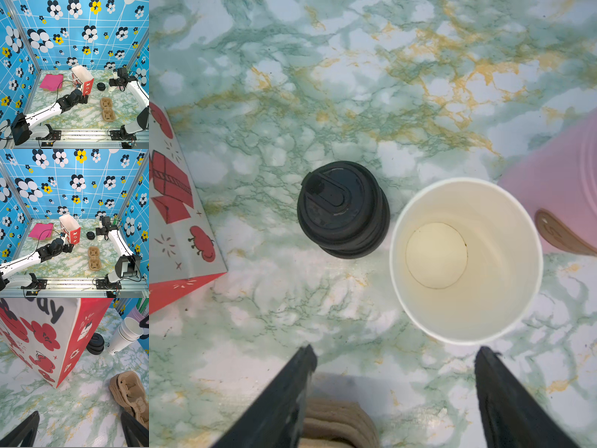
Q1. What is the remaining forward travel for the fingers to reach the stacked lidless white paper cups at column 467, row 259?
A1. about 5.5 inches

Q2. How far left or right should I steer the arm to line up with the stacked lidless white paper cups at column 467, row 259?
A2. 3.0 inches to the right

